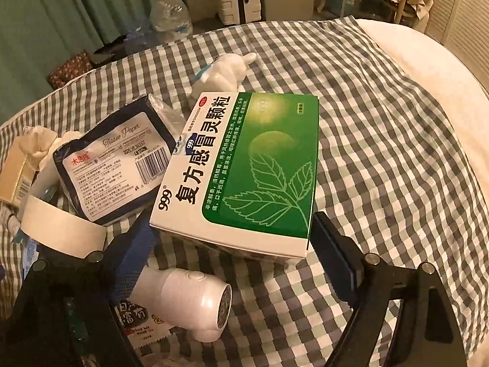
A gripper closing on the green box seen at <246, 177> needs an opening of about 7.3 cm.
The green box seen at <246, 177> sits 10.0 cm from the camera.
